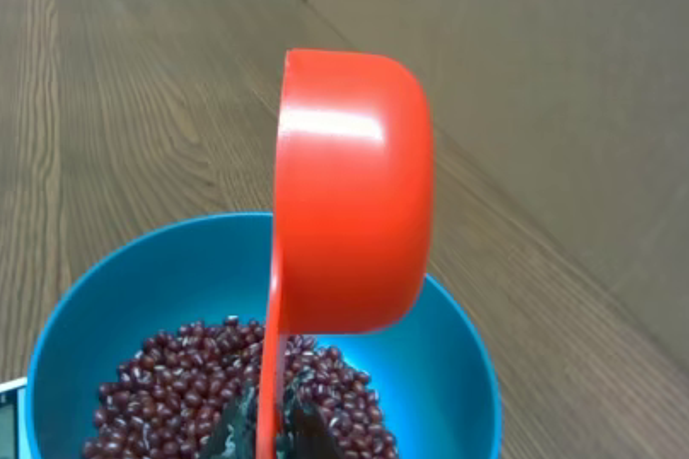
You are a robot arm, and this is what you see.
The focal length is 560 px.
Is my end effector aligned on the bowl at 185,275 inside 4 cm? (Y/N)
N.
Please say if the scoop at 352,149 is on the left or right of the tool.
Right.
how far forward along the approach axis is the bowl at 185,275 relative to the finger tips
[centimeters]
15.8 cm.
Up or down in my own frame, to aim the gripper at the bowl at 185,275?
Down.
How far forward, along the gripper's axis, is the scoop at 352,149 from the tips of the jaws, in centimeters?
1.7 cm.
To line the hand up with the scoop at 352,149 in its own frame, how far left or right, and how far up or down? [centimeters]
1.1 cm to the right / 4.4 cm up.
